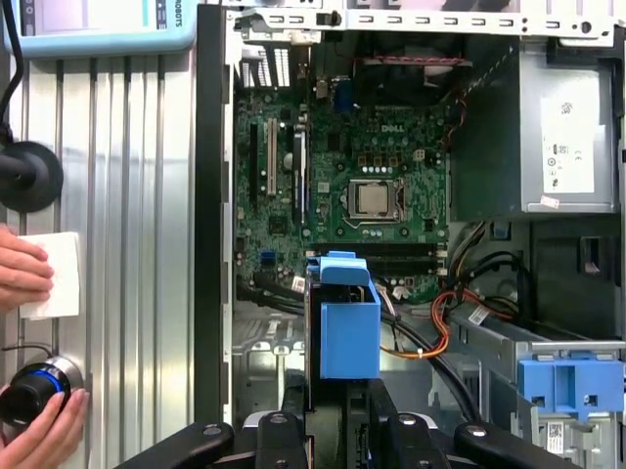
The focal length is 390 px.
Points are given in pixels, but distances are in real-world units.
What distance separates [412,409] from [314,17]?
428 mm

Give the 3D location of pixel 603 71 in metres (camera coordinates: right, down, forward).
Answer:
(0.239, -0.138, 0.316)

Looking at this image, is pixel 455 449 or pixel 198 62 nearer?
pixel 455 449

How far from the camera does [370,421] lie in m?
0.128

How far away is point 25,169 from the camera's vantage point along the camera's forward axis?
425 millimetres

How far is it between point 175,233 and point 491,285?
0.382m

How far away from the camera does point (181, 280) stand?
456 millimetres

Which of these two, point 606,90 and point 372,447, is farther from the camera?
point 606,90

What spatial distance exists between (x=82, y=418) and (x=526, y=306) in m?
0.529

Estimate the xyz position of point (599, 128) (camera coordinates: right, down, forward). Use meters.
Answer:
(0.235, -0.091, 0.314)

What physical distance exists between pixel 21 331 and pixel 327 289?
47.3 centimetres

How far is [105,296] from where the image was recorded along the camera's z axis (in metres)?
0.452

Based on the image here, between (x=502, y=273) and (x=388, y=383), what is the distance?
0.624 feet

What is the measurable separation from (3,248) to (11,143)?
0.417 feet

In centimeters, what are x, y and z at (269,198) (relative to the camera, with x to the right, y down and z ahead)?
(-5.0, -4.6, 44.2)

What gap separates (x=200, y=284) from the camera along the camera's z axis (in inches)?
11.20

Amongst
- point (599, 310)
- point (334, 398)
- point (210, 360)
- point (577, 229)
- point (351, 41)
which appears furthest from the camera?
point (577, 229)

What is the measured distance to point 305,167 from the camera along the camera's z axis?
37.6 centimetres

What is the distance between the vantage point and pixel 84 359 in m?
0.450

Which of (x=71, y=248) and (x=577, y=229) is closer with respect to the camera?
(x=577, y=229)

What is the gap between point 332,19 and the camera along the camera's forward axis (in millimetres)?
291

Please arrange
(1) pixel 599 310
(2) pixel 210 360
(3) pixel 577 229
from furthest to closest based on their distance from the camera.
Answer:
(3) pixel 577 229 → (1) pixel 599 310 → (2) pixel 210 360

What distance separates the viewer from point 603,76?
12.43 inches
